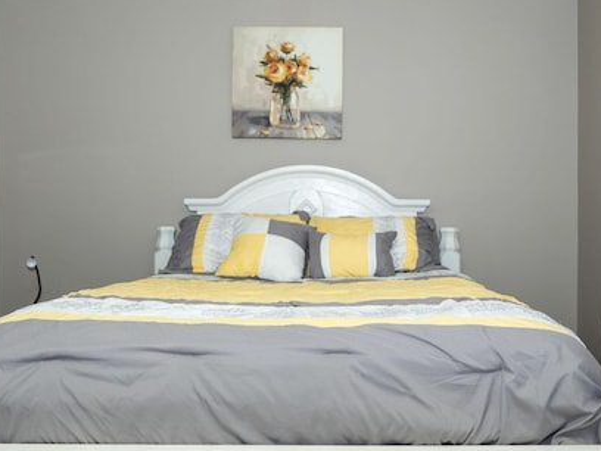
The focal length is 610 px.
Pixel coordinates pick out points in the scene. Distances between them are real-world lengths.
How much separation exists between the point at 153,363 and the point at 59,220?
2547 mm

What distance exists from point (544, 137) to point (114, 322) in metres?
2.85

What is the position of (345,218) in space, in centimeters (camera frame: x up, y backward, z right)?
(3, -323, 24)

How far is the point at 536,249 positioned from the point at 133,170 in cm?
240

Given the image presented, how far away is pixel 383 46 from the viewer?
357cm

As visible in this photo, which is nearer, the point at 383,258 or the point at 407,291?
the point at 407,291

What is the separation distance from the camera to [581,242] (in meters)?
3.47

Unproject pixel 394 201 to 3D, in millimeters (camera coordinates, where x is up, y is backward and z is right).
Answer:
(136, -3468, 527)

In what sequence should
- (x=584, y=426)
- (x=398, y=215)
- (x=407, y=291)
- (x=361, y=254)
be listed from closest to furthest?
1. (x=584, y=426)
2. (x=407, y=291)
3. (x=361, y=254)
4. (x=398, y=215)

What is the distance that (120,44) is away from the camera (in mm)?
3598

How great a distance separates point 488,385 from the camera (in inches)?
53.0

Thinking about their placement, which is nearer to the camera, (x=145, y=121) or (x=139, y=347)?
(x=139, y=347)

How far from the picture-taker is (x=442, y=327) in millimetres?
1456

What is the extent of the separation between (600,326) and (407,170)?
1.31m

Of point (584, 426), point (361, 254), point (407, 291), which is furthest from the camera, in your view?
point (361, 254)

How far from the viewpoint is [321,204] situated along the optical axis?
11.3 ft

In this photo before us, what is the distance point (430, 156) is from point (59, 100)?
7.25 ft

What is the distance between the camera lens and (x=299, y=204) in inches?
135

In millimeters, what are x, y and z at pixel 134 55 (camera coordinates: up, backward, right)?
(999, -3597, -976)

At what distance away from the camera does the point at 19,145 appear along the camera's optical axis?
3.62 metres

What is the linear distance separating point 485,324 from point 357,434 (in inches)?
16.5

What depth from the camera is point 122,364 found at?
53.5 inches

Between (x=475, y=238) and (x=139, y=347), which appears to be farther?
(x=475, y=238)
